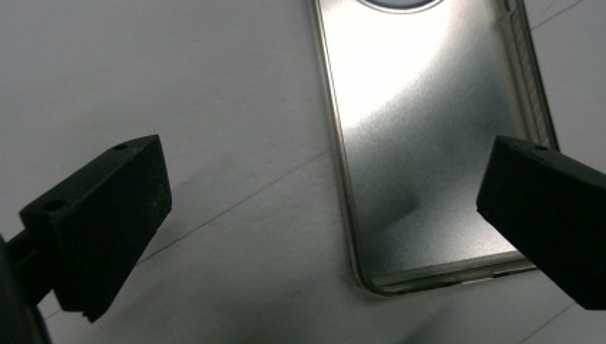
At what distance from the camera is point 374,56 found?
0.119 meters

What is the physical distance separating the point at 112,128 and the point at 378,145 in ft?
0.316

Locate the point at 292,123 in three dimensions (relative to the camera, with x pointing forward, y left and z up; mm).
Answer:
(114, 4, 18)

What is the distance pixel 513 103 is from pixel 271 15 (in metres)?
0.100

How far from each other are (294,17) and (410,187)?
0.255 ft

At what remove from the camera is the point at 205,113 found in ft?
0.371

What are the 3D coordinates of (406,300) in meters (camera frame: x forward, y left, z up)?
(0.108, -0.036, -0.045)

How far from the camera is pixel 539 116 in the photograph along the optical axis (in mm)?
119

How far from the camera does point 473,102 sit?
11.8cm

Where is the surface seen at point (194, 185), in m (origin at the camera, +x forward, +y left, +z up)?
(0.110, 0.038, -0.005)

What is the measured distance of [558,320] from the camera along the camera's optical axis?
110 millimetres

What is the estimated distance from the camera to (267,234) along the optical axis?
0.357ft

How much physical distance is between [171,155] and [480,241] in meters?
0.116

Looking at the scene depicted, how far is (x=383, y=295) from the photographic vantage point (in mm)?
108

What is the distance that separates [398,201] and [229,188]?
0.061 meters

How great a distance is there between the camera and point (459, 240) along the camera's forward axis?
0.112 m

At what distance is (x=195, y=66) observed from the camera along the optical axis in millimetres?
115

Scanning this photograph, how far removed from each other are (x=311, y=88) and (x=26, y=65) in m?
0.103
